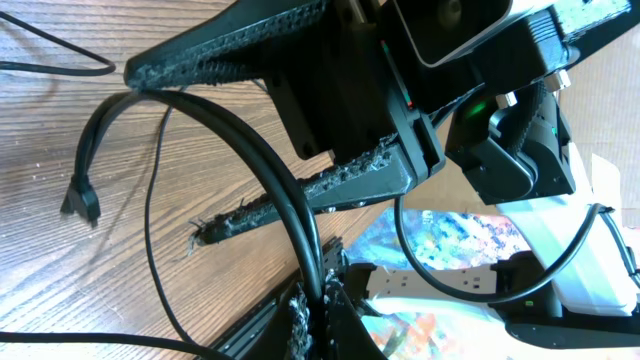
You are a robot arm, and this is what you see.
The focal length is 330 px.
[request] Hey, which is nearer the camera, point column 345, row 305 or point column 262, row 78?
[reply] Point column 345, row 305.
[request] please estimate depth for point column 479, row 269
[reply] Around 419 millimetres.
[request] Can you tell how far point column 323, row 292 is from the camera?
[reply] Around 86 millimetres.
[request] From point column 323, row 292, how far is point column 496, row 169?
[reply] Around 162 millimetres.
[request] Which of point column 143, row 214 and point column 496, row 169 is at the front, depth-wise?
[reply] Point column 496, row 169.
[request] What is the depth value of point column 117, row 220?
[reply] Around 337 millimetres.
